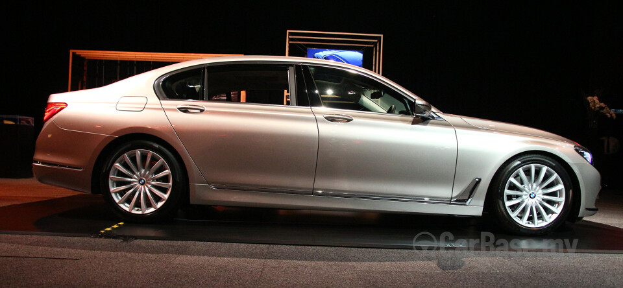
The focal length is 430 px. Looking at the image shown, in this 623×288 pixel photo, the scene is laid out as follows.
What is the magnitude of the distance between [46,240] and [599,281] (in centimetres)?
317

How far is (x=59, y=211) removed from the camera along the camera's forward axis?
140 inches

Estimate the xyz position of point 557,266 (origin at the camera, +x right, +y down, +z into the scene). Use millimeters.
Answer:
(1416, 703, 2459)

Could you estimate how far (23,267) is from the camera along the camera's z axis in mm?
2154

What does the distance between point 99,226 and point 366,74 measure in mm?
2228

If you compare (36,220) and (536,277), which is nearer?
(536,277)

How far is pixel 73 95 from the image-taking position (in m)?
3.23

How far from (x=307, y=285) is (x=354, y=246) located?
30.5 inches

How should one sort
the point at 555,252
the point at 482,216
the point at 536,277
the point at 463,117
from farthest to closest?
the point at 482,216, the point at 463,117, the point at 555,252, the point at 536,277

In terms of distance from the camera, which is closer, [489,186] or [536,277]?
[536,277]

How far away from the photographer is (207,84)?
3.24 meters

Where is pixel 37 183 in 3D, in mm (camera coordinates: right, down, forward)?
(-3675, 536, 5746)

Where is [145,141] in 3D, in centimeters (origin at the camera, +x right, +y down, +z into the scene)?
(-121, -2, 312)

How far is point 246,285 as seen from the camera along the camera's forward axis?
6.57 feet

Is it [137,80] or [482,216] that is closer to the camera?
[137,80]

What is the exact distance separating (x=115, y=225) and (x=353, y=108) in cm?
191

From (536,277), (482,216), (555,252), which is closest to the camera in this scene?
(536,277)

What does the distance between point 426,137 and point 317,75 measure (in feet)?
3.05

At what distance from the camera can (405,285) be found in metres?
2.05

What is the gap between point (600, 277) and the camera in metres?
2.26

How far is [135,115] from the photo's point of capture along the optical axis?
312cm

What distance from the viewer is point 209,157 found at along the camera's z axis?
3.05m

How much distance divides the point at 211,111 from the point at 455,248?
6.28ft
